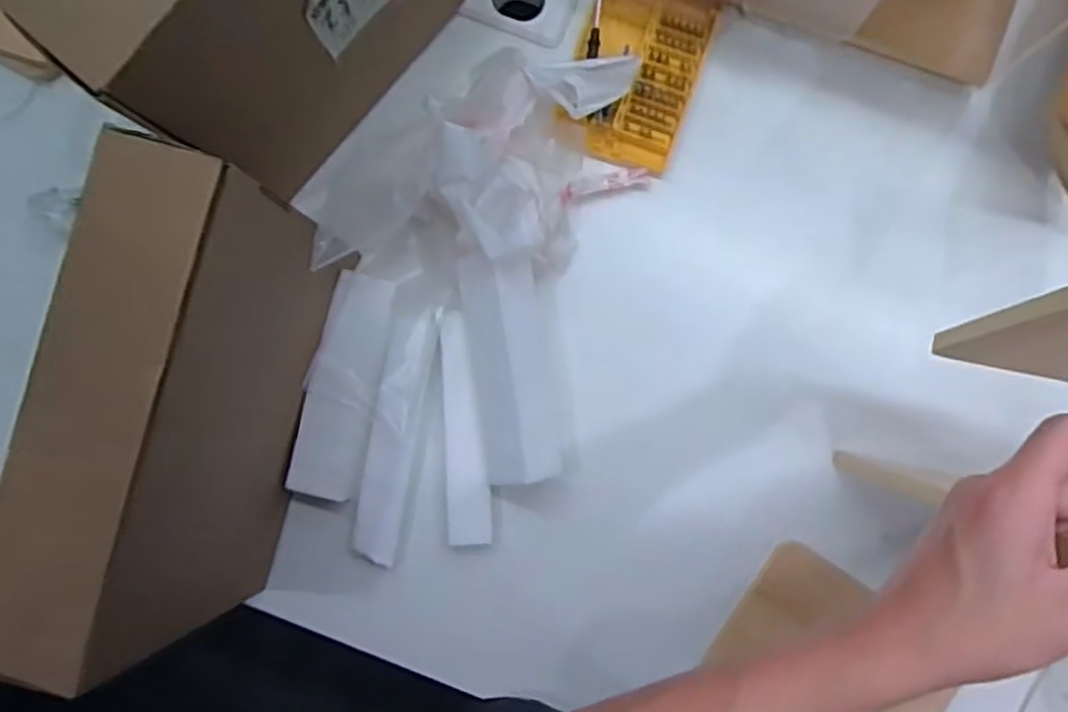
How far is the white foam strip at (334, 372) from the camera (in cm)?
67.8
